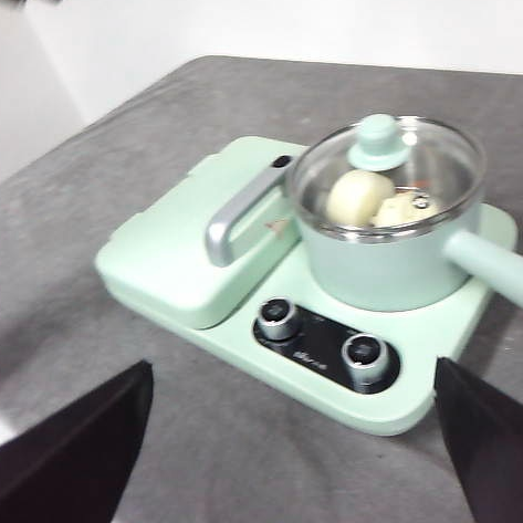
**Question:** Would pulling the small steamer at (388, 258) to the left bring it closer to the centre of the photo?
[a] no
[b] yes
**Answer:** [b]

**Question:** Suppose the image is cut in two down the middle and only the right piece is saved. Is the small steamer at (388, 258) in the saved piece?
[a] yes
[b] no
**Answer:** [a]

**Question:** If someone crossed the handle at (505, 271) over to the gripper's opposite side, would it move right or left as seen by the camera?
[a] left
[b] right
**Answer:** [a]

